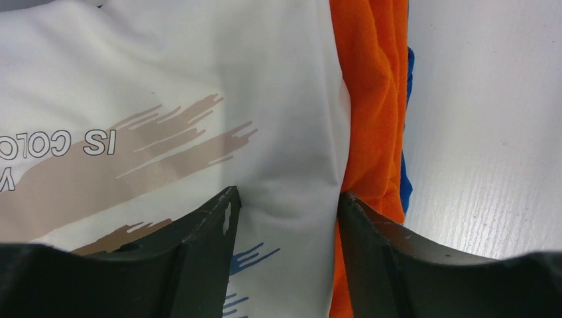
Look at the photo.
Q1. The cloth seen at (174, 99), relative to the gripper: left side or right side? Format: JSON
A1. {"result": "left"}

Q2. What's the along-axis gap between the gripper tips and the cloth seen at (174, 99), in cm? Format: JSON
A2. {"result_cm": 3.6}

